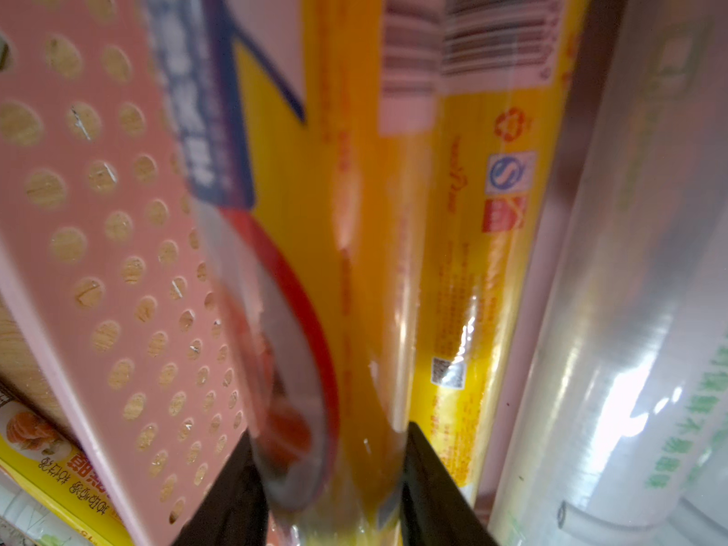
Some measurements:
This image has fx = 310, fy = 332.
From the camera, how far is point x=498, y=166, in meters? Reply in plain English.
The camera is separated from point x=498, y=166 by 0.079 meters.

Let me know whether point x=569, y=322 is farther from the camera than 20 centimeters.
no

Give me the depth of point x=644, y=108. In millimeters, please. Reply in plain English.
The camera is separated from point x=644, y=108 by 70 millimeters.

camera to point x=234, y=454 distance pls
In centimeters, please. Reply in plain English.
The camera is separated from point x=234, y=454 by 7.8 centimeters.

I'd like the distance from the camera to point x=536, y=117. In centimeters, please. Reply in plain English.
From the viewpoint of this photo, point x=536, y=117 is 7.4 centimeters away.

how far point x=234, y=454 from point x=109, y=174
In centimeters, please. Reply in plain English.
The direct distance between point x=234, y=454 and point x=109, y=174 works out to 8.7 centimeters.

